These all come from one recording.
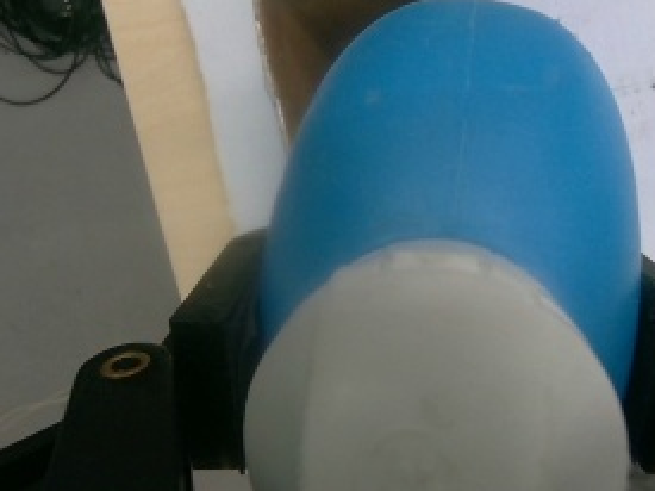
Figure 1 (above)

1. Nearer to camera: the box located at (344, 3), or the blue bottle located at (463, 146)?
The blue bottle, by the look of it.
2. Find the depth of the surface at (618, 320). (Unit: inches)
Roughly 3.0 inches.
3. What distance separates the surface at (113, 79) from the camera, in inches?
The depth is 47.2 inches.
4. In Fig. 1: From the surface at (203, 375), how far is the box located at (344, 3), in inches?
approx 12.6 inches
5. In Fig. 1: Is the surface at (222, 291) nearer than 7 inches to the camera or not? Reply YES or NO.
YES
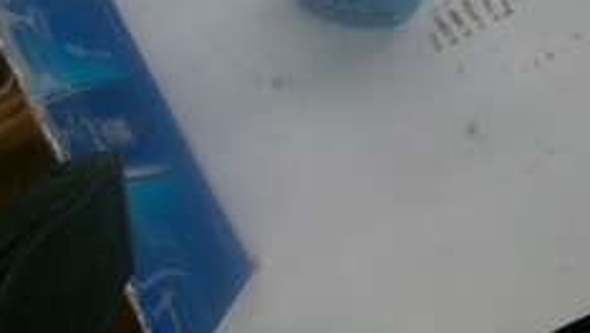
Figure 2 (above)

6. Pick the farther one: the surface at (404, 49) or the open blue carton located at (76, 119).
The surface at (404, 49) is further.
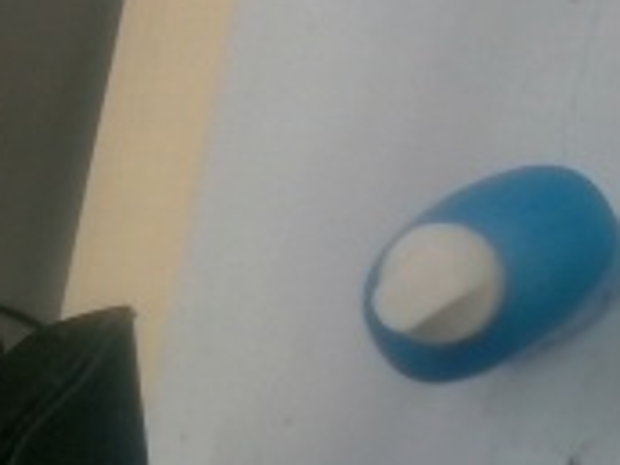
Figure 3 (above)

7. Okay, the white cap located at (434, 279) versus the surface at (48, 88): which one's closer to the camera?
The white cap located at (434, 279) is closest.
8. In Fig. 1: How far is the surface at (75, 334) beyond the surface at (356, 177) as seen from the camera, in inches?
Approximately 49.9 inches.
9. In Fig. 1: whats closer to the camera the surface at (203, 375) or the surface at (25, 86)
Going with the surface at (203, 375).
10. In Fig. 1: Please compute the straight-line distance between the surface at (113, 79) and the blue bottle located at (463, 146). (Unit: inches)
Just about 50.6 inches.
